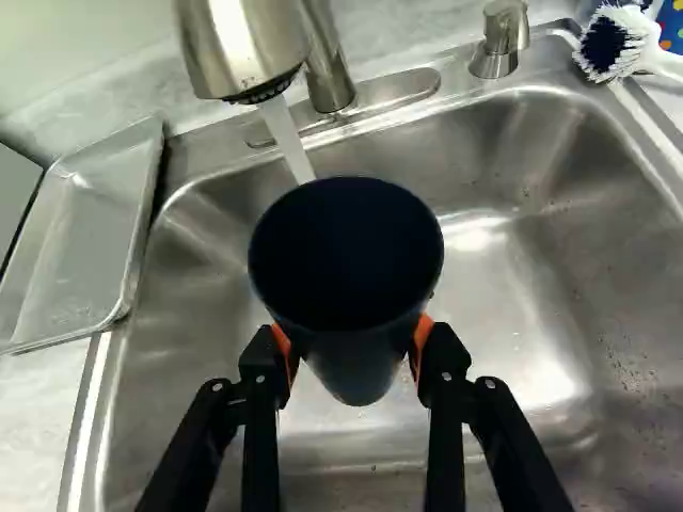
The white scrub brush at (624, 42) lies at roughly 211 millimeters from the camera.
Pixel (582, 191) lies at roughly 284 millimeters from the camera.
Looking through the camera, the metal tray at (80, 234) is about 323 millimeters away.
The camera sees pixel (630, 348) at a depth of 257 millimeters.
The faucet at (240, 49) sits 82 millimeters from the camera.
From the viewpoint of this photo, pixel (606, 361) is 288 millimeters away.
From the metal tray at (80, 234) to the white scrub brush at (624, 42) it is 631 millimeters.
